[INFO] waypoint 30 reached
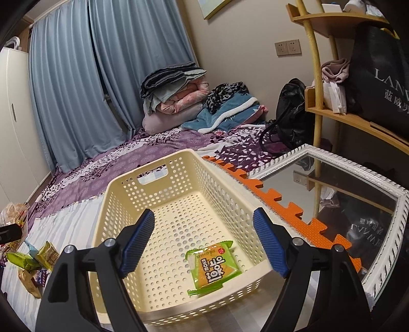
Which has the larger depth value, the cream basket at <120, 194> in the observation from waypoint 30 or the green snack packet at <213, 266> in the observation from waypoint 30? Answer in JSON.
{"answer": "cream basket"}
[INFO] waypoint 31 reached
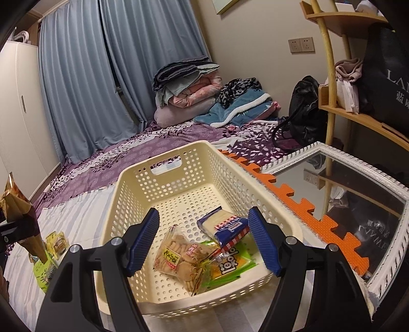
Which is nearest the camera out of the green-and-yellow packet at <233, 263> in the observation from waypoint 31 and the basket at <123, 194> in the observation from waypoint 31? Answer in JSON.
{"answer": "green-and-yellow packet"}
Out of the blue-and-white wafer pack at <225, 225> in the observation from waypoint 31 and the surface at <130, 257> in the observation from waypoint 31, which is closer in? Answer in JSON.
{"answer": "surface at <130, 257> in the observation from waypoint 31"}
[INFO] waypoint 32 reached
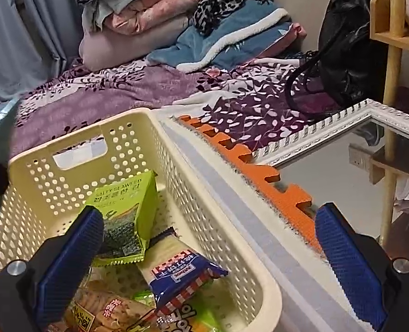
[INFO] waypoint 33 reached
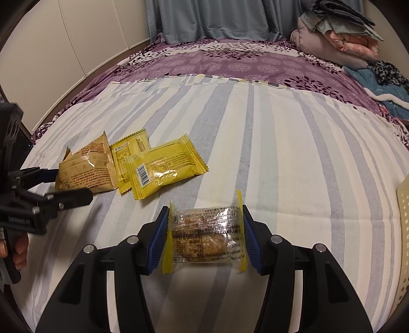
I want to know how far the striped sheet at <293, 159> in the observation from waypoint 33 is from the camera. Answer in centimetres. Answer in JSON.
{"answer_cm": 15}
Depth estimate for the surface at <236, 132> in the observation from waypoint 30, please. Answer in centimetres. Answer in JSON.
{"answer_cm": 92}
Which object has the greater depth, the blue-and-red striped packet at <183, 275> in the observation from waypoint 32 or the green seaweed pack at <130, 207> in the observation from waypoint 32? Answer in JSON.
{"answer": "green seaweed pack"}
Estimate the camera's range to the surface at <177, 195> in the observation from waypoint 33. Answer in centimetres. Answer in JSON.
{"answer_cm": 14}
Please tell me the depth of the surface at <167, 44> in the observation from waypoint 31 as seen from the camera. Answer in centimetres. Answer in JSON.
{"answer_cm": 124}
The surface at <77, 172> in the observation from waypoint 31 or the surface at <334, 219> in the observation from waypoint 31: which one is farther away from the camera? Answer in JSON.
{"answer": "surface at <77, 172> in the observation from waypoint 31"}
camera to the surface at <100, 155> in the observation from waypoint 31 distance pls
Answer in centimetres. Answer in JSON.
{"answer_cm": 122}
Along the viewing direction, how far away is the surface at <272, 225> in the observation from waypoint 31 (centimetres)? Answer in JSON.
{"answer_cm": 9}
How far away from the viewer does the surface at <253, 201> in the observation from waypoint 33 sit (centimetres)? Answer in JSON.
{"answer_cm": 13}
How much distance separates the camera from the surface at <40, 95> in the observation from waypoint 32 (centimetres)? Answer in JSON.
{"answer_cm": 116}
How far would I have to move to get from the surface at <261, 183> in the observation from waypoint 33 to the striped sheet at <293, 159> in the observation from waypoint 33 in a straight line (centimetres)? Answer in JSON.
{"answer_cm": 5}
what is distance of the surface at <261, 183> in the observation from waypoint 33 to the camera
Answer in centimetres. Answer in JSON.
{"answer_cm": 14}
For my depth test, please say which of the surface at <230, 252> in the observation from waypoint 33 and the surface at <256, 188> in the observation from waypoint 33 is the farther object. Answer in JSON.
{"answer": "surface at <256, 188> in the observation from waypoint 33"}
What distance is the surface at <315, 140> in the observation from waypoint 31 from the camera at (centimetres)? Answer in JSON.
{"answer_cm": 51}
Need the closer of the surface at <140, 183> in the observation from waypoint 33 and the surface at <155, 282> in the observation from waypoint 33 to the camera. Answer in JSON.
{"answer": "surface at <155, 282> in the observation from waypoint 33"}
